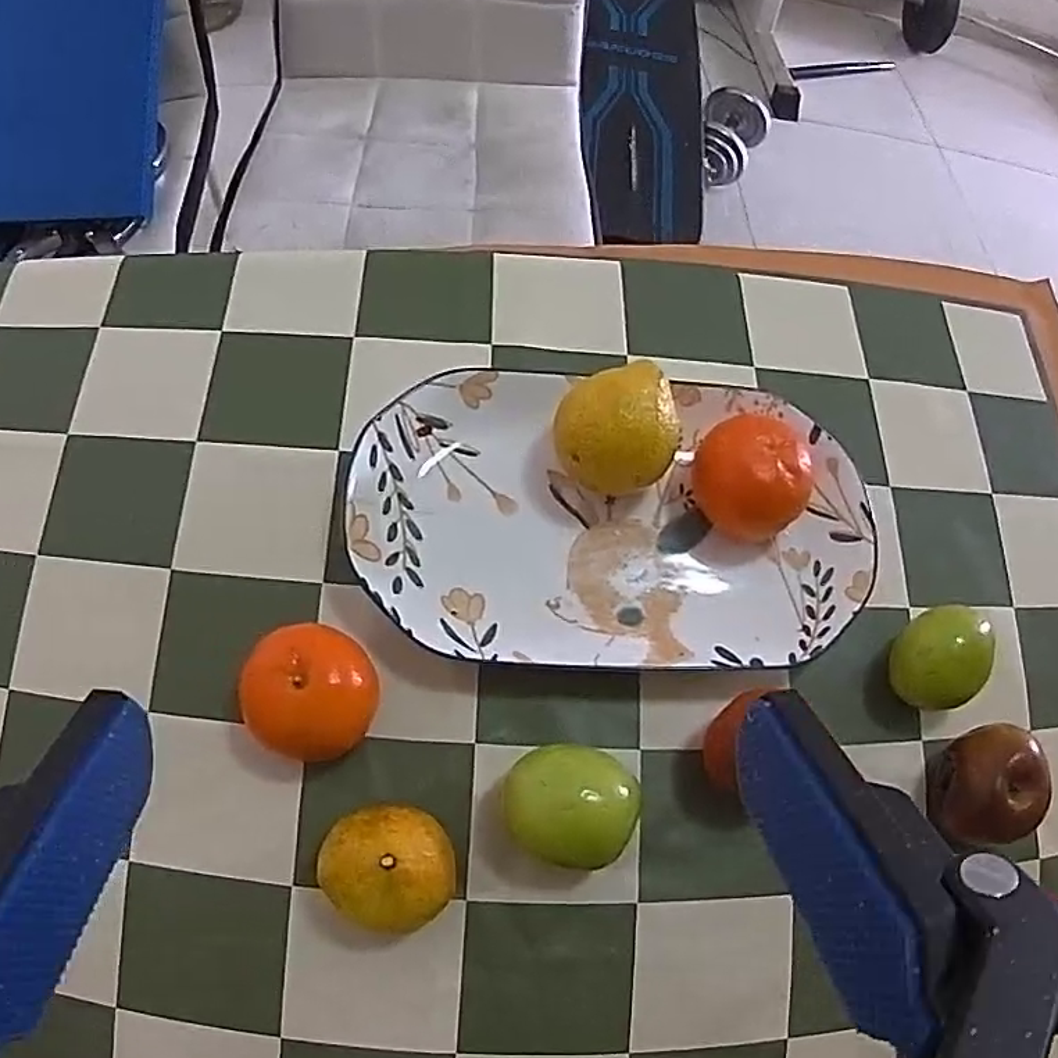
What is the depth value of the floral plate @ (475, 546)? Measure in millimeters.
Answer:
418 mm
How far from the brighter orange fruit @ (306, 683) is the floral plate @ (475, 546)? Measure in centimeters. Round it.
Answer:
11 cm
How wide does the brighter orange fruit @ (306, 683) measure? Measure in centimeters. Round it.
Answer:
6 cm
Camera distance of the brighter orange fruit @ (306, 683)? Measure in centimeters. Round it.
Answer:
35 cm
